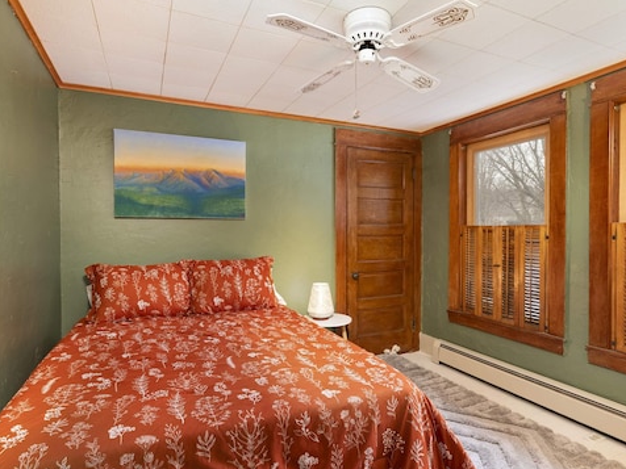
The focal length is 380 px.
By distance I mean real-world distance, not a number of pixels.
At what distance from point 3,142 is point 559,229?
11.0 feet

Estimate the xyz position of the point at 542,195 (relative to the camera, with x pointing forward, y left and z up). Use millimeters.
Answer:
(2959, -1823, 311)

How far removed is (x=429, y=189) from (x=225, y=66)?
2429mm

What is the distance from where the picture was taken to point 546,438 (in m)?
2.30

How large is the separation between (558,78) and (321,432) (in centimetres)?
273

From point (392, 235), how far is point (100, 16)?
2.99 m

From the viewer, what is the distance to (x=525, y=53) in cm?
221

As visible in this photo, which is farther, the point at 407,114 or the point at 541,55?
the point at 407,114

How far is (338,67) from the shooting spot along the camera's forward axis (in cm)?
195

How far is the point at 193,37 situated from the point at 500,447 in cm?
293

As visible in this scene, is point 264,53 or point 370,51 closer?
point 370,51

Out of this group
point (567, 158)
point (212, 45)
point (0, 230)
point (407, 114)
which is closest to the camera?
point (0, 230)

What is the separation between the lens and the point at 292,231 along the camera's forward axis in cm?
356

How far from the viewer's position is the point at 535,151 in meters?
3.01

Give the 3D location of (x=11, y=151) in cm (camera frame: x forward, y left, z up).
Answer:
(187, 145, 40)

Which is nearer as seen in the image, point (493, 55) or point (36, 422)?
point (36, 422)

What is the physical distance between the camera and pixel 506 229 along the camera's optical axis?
3132mm

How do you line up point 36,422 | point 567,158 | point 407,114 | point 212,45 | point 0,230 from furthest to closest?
point 407,114
point 567,158
point 212,45
point 0,230
point 36,422

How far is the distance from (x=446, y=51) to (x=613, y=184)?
1.39 metres

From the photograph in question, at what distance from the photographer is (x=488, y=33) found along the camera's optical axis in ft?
6.53

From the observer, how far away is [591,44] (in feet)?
6.86

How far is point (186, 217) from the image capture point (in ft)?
10.4

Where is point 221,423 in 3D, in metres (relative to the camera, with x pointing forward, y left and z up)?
(1.24, 0.30, -0.62)
